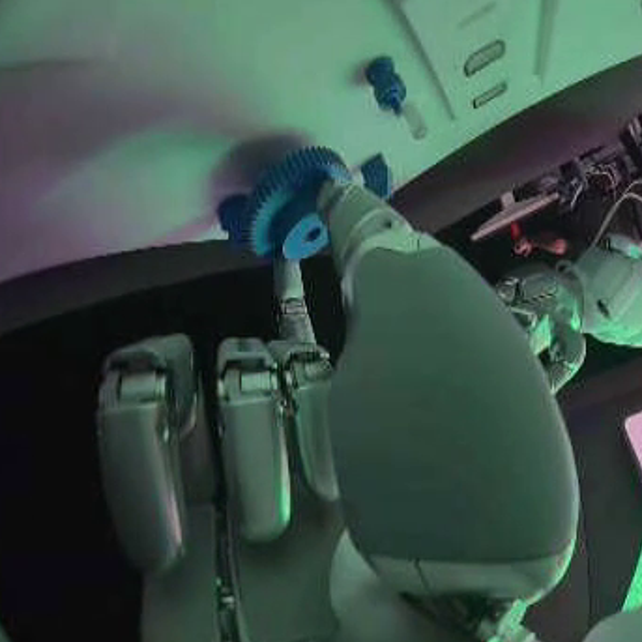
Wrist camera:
Q: How far is the point at pixel column 392, row 85 located from the surface at column 216, row 261 (metres)? Format: JSON
A: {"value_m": 0.213}
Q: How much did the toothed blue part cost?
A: The photo can't show that.
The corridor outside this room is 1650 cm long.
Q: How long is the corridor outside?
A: The corridor outside is 1650 cm long.
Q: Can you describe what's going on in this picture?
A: A robotic hand with jointed fingers is pinching a blue toothed gear between its thumb and a finger, over a pale surface. Other blue parts lie nearby, and what looks like another robotic hand is at the right. The background is mostly dark, with some wires and a bit of red at the right.
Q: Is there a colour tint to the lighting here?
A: Yes, green with some pinkish purple.
Q: Which has the larger depth value, the surface at column 313, row 43 or the surface at column 538, row 85? Format: JSON
A: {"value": "surface at column 538, row 85"}
Q: How far is the surface at column 442, row 73 from the surface at column 143, row 285 (metres)? Format: JSON
A: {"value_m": 0.263}
